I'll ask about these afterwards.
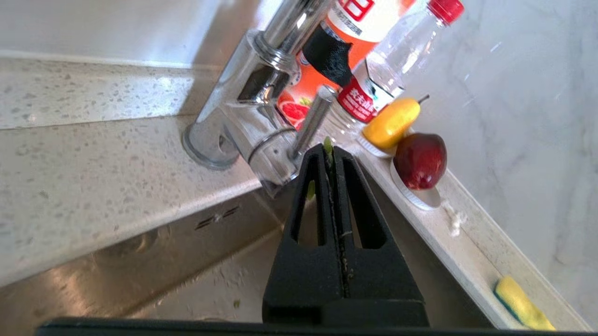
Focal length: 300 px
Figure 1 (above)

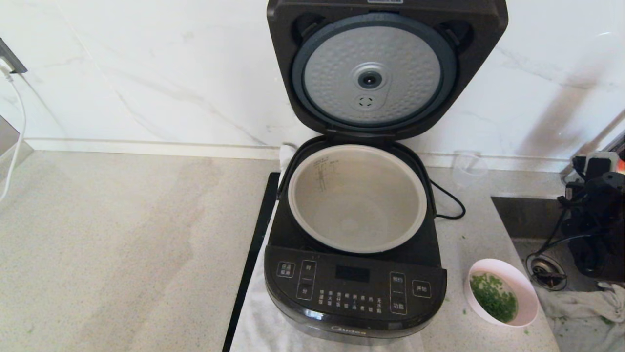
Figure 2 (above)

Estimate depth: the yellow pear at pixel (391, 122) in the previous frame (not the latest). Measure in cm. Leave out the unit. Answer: 47.8
